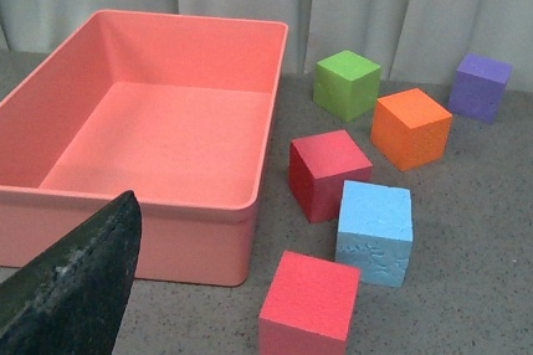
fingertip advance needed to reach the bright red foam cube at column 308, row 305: 14.8 cm
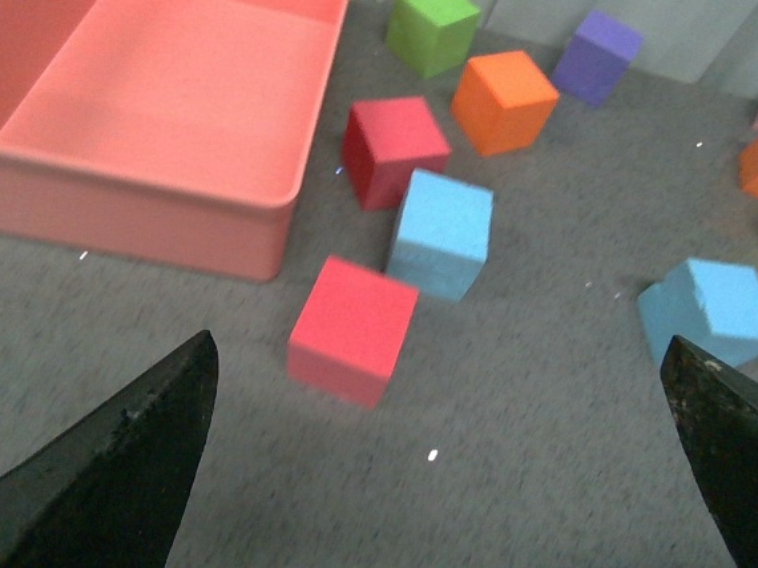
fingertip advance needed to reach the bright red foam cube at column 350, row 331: 15.7 cm
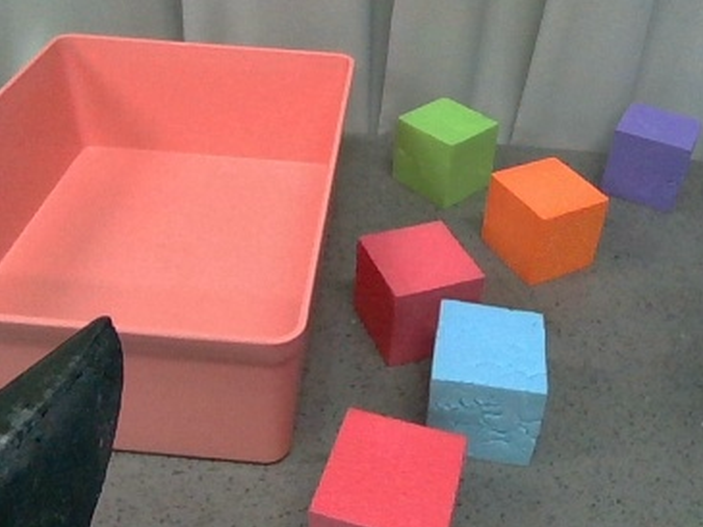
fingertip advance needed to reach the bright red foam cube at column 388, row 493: 14.9 cm
